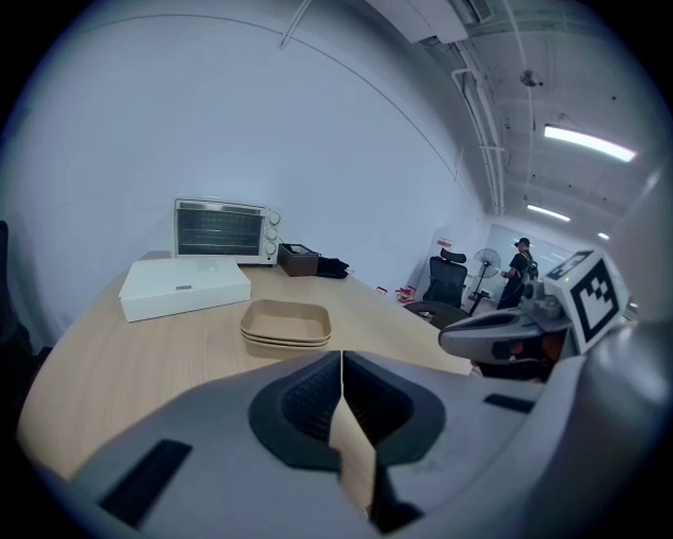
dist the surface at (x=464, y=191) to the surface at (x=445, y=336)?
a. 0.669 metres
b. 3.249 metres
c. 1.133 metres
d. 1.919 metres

b. 3.249 metres

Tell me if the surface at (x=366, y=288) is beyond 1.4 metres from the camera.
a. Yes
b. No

b. No

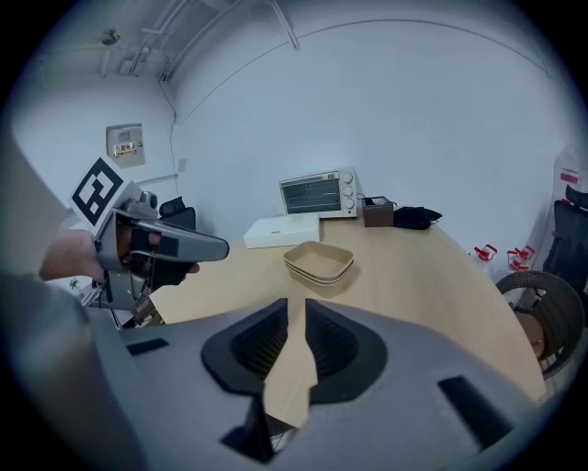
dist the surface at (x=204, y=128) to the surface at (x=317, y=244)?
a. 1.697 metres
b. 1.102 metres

a. 1.697 metres

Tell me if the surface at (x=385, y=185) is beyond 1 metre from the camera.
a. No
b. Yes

a. No

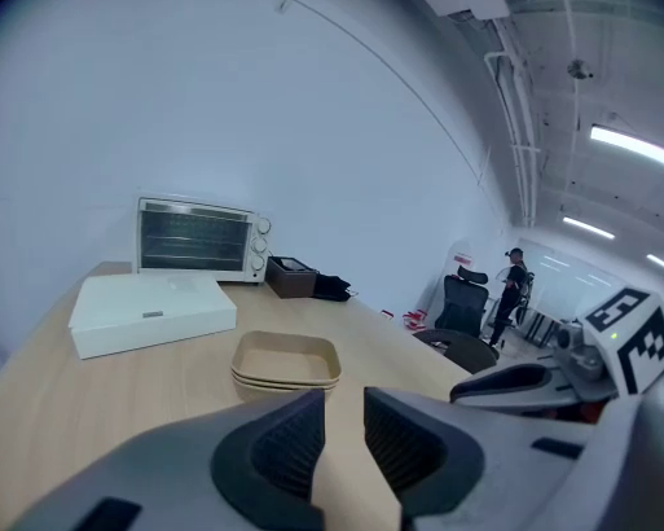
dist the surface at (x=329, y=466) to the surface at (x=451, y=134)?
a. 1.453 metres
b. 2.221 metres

b. 2.221 metres

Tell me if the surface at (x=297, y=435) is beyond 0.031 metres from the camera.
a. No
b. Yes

b. Yes

